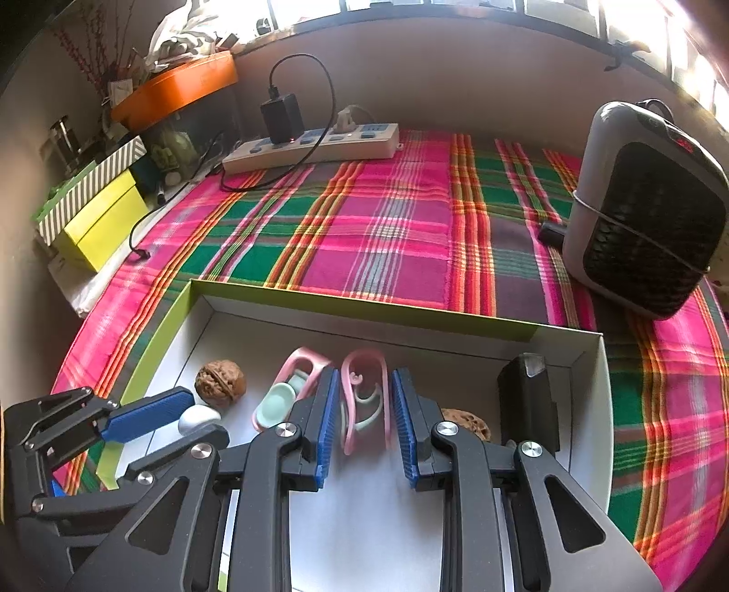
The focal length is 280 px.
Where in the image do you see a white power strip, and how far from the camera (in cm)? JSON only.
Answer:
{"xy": [349, 150], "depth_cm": 30.1}

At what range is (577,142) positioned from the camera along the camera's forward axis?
0.284m

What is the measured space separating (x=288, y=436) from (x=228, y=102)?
0.599 metres

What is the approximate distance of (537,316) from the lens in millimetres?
150

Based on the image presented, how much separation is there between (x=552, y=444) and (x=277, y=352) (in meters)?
0.150

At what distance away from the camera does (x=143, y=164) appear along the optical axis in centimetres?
37.2

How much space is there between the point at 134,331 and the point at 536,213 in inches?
15.04

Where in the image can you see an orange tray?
(178, 87)

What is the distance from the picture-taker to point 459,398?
5.02 inches

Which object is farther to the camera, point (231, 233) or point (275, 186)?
point (275, 186)

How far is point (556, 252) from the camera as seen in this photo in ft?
0.590

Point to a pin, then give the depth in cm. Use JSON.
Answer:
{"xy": [198, 418], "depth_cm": 11.5}

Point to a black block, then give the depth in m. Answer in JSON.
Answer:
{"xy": [529, 401], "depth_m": 0.096}

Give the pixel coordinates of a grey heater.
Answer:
[647,210]

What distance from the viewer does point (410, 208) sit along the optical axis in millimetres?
231

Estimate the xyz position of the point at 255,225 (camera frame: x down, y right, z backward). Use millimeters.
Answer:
(-77, -104, -251)

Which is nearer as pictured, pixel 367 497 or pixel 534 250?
pixel 367 497

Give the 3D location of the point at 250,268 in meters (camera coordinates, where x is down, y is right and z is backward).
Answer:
(-0.029, -0.089, -0.210)

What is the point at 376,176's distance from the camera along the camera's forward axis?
0.274 m

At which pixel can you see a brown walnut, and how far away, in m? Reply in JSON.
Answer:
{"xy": [220, 381], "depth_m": 0.127}

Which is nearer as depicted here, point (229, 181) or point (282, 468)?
point (282, 468)

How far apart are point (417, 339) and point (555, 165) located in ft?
1.091

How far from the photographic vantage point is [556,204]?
0.715 ft
